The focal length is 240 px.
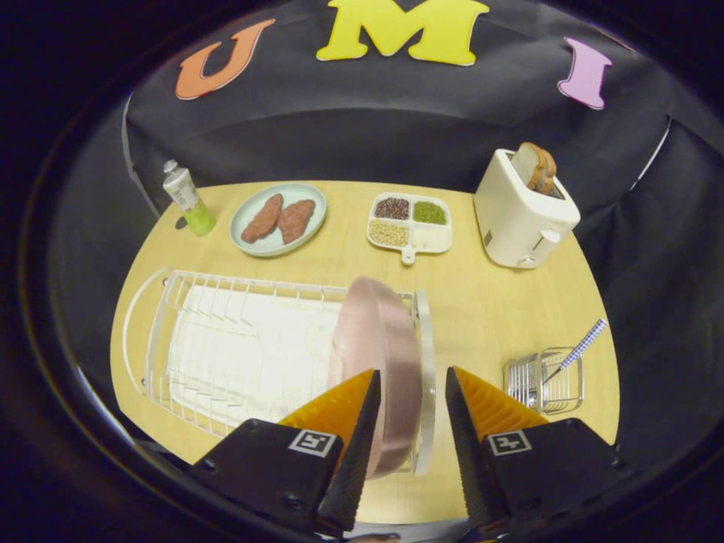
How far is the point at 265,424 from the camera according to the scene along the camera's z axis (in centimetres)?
7.1

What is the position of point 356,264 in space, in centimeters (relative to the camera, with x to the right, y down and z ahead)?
(-1.0, -1.4, 42.6)

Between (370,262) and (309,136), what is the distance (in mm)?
415

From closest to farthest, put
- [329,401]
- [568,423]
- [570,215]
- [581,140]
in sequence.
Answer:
[568,423] < [329,401] < [570,215] < [581,140]

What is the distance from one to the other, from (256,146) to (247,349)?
56.5 centimetres

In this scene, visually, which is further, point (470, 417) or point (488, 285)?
point (488, 285)

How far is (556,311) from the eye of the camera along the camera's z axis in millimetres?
356

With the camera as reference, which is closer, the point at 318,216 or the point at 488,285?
the point at 488,285

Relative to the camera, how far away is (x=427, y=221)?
473 mm

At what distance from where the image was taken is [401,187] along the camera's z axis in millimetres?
576

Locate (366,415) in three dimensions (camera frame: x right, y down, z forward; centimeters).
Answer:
(-0.2, 7.5, 9.2)

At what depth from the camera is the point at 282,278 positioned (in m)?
0.406

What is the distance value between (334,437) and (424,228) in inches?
17.67

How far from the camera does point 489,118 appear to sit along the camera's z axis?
0.406 meters

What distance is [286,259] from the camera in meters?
0.432

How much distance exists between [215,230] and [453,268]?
1.772 feet

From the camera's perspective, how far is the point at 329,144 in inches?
21.08
